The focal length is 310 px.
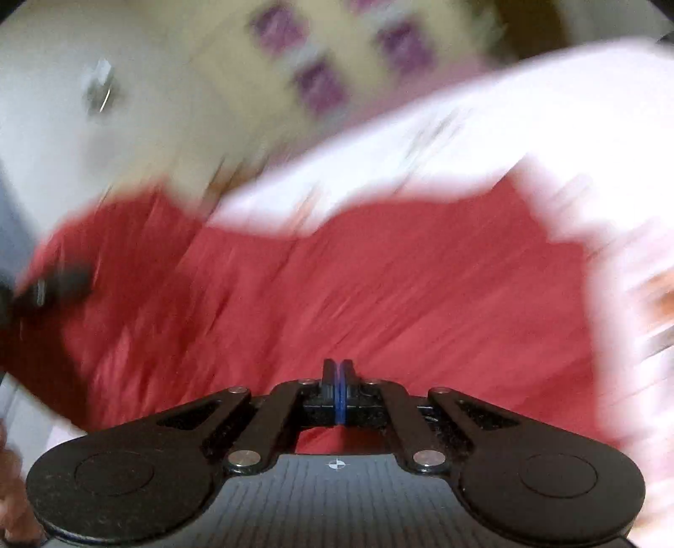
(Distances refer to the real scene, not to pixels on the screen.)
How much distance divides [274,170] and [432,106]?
1526 millimetres

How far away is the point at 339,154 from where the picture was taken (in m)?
0.540

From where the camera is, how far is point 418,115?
484 mm

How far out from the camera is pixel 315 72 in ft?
6.639

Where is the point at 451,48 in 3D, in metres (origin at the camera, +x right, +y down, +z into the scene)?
(0.841, -1.824, 1.730)

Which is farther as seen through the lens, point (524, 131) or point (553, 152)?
point (524, 131)

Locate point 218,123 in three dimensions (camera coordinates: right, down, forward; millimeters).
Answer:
(-945, -1329, 2104)

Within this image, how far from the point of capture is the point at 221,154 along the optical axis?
2083 millimetres

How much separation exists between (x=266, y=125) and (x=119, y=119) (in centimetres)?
131.8

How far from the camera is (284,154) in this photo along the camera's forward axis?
198.5cm

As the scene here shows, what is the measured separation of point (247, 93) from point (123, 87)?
1.080 metres

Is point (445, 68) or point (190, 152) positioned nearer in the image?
point (445, 68)

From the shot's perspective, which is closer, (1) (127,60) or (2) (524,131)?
(2) (524,131)

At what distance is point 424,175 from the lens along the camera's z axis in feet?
1.146

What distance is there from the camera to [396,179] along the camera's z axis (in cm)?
37.5

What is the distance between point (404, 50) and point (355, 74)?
1.429 ft

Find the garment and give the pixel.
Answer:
(358, 287)

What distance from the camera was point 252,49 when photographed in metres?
1.871
